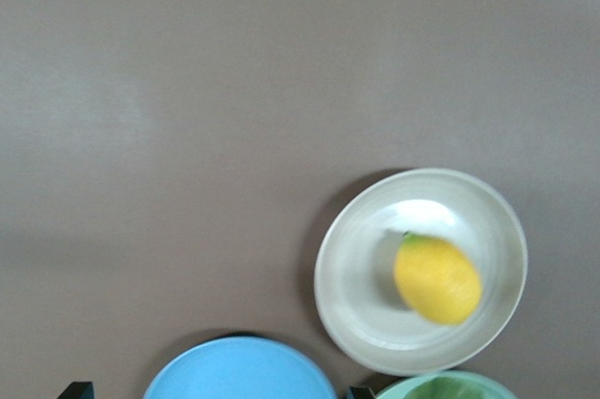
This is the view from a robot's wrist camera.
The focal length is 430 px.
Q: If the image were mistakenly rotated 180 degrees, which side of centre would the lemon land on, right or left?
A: left
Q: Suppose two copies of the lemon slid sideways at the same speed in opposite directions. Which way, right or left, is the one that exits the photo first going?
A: right
